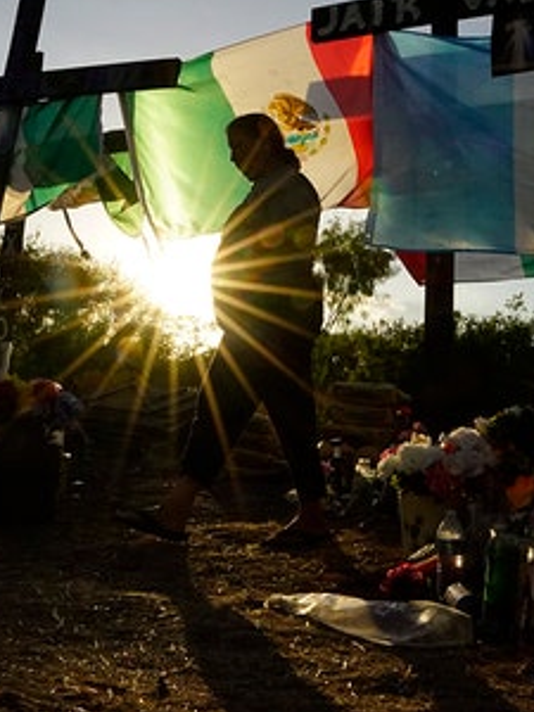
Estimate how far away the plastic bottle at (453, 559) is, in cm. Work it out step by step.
Edge pixels: (448, 510), (451, 588)
Real size ≈ 32.0 cm
Size in pixels = √((451 - 448)² + (588 - 510)²) = 78 px
Focal length ≈ 830 px
Depth = focal length · real size / size in pixels = 830 · 32.0 / 78 = 340.5 cm
